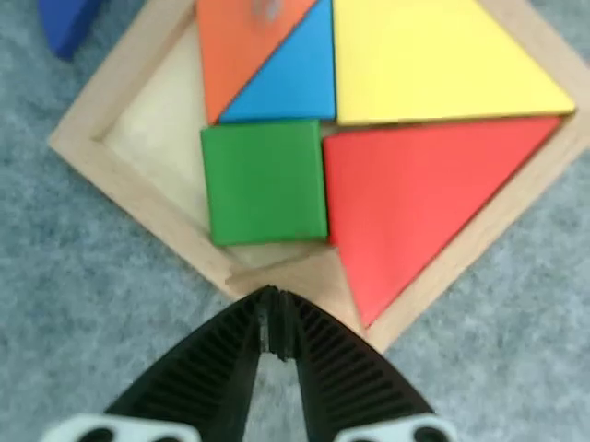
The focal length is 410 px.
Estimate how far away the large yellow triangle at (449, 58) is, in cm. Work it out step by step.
True size ≈ 5.4 cm
Endpoints: (336, 63), (529, 56)
Apparent size = √((529 - 336)² + (63 - 56)²) = 193 px
Distance from the camera = focal length × true size / apparent size = 410 × 5.4 / 193 = 11.5 cm
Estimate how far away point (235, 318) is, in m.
0.11
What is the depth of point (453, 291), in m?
0.14
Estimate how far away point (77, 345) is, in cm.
14.6
